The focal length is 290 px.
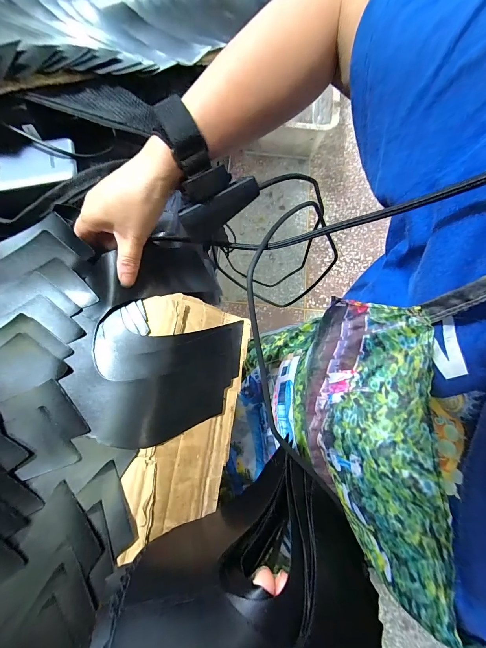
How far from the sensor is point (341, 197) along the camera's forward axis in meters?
1.220

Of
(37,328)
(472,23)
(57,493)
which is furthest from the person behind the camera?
(37,328)

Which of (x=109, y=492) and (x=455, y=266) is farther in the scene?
(x=109, y=492)

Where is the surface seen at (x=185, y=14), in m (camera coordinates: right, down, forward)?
(-0.078, -0.416, 0.391)

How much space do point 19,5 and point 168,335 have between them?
0.378 metres

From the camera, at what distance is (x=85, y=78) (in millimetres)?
308

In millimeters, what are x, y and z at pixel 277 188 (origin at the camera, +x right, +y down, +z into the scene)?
(144, -562, 1206)

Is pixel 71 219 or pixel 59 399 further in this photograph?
pixel 71 219

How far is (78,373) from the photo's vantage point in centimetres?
25.5

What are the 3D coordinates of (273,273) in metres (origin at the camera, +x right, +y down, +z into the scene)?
(0.116, -0.196, 1.119)

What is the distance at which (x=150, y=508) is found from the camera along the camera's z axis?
24.2 centimetres

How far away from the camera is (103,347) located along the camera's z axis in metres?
0.263

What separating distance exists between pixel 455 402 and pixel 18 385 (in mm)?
327

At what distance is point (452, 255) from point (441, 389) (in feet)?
0.261

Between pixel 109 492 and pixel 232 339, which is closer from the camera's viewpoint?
pixel 109 492

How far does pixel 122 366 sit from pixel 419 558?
0.249m

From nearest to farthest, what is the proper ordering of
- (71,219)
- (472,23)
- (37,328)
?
(472,23), (37,328), (71,219)

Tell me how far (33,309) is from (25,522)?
17.3 centimetres

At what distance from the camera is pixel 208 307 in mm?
310

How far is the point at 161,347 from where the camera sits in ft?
0.896

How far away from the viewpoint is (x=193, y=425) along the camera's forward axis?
277mm

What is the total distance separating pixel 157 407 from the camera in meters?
0.263

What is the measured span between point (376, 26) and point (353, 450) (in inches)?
10.77
